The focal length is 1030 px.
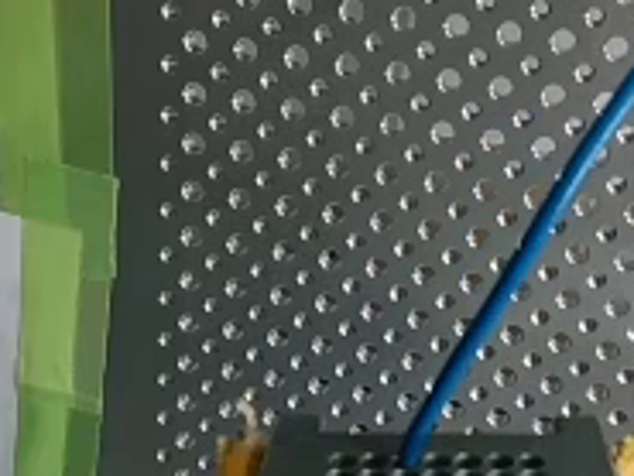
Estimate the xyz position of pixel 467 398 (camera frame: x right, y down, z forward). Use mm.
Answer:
(65, 69, 438)

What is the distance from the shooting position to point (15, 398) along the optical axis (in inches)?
19.44

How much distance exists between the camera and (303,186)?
42.7 centimetres

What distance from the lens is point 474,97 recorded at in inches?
15.63

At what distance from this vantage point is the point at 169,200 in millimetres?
441

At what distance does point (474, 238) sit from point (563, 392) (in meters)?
0.077

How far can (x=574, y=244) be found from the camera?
410 mm

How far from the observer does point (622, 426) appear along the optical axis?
428 millimetres

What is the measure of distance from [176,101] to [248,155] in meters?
0.035

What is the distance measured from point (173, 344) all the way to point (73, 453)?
3.21 inches

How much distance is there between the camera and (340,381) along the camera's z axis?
45.0cm

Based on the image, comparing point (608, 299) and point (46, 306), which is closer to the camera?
point (608, 299)

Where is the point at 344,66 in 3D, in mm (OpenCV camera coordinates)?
(11, -66, 407)

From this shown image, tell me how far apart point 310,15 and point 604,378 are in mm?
189

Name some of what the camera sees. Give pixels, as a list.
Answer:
- blue cable (550, 234)

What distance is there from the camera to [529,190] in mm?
403

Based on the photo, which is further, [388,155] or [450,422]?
[450,422]
